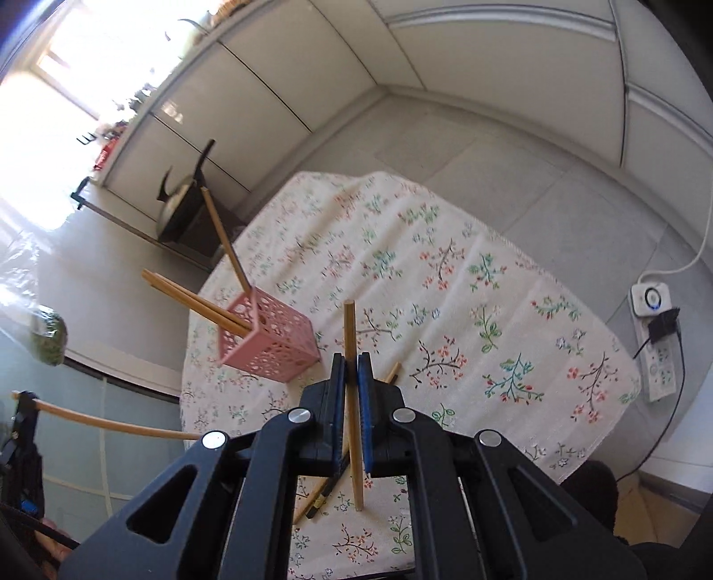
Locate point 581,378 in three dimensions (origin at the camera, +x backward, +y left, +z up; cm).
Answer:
(-16.3, -19.4, -7.0)

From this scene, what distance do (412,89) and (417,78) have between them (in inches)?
4.93

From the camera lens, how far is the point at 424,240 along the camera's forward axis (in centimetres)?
31.5

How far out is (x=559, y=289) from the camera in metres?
0.211

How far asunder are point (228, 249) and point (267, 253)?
0.240m

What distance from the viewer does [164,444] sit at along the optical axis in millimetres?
432

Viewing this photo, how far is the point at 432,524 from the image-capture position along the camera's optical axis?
0.130 ft

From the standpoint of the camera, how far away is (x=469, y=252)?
273mm

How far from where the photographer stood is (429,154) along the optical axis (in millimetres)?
767

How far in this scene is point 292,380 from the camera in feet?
1.116

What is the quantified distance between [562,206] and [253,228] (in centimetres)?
70.2

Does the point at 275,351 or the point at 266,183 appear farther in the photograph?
the point at 266,183

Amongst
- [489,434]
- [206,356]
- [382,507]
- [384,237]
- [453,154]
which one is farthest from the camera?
[453,154]

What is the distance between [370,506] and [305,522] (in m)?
0.096

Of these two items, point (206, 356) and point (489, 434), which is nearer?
point (489, 434)

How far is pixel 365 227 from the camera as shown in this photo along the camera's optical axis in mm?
383

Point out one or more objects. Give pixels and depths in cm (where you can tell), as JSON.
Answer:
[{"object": "pink perforated holder", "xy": [267, 343], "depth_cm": 27.6}, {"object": "power strip", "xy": [657, 349]}, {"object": "floral tablecloth", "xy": [445, 267], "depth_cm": 28.6}]

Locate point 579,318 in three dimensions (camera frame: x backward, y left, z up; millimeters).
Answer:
(-184, -204, -21)
